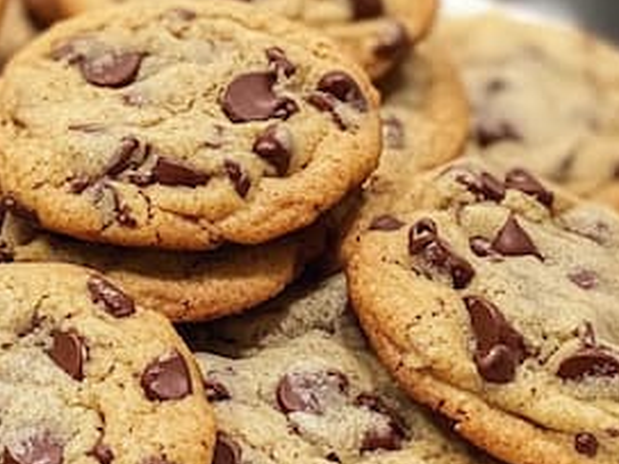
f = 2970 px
[request] How far off is pixel (317, 349) from whoever took this picture?
a. 56.8 centimetres
b. 26.9 centimetres
[reply] a. 56.8 centimetres
[request] Checking: how far is the chocolate chip located at (494, 342) from the pile of cookies located at (144, 260)?
a. 7.0 centimetres
b. 3.9 centimetres
[reply] a. 7.0 centimetres
[request] Pixel (160, 349) or pixel (399, 58), farther from camera?
a. pixel (160, 349)
b. pixel (399, 58)
[reply] b. pixel (399, 58)
[request] The pile of cookies located at (144, 260) closer than 100 centimetres to the lens?
a. Yes
b. No
[reply] a. Yes
[request] Distance of the chocolate chip located at (494, 342) from camera < 20 centimetres?
a. Yes
b. No
[reply] b. No
[request] Has pixel (529, 412) got more than 100 centimetres of space between it and the camera?
a. Yes
b. No
[reply] b. No
[request] Give the 3D distance separating pixel (160, 349) and pixel (317, 349).
a. 8.1 centimetres
b. 5.6 centimetres
c. 3.9 centimetres
[reply] c. 3.9 centimetres
